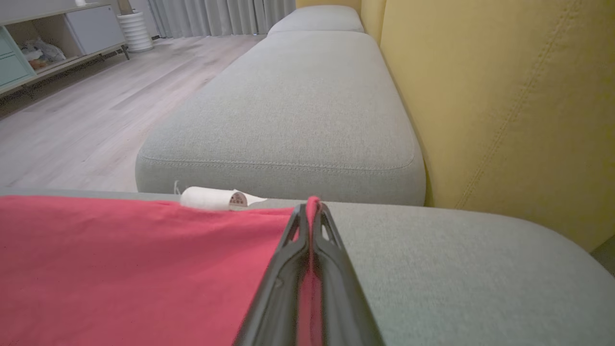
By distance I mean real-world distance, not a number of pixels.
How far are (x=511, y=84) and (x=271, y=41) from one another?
3.011ft

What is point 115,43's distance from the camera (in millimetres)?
2106

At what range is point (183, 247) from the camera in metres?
0.196

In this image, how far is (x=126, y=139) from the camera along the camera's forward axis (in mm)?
1137

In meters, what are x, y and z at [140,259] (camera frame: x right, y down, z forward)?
(-0.138, 0.056, 0.192)

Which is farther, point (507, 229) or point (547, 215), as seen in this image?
point (547, 215)

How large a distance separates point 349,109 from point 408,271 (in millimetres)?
359

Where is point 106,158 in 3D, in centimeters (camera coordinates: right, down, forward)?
(-89.3, -15.0, 102.4)

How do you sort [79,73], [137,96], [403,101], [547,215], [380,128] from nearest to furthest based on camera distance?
[547,215]
[380,128]
[403,101]
[137,96]
[79,73]

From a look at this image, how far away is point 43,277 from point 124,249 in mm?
71

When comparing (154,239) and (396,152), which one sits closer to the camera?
(154,239)

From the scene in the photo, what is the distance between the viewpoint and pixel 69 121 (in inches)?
51.98

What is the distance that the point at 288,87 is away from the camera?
547mm

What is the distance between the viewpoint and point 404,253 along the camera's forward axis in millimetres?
220

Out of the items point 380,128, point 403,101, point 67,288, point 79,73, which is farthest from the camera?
point 79,73

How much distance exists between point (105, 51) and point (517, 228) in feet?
10.015

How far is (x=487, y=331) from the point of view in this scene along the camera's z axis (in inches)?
6.51

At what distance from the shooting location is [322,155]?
0.388 meters

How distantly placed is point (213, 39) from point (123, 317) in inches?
134.98

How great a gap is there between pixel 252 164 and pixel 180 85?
1.639m

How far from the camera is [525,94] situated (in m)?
0.252

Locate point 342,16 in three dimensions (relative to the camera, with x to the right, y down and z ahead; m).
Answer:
(0.213, -1.100, 1.461)

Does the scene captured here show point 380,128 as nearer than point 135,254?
No
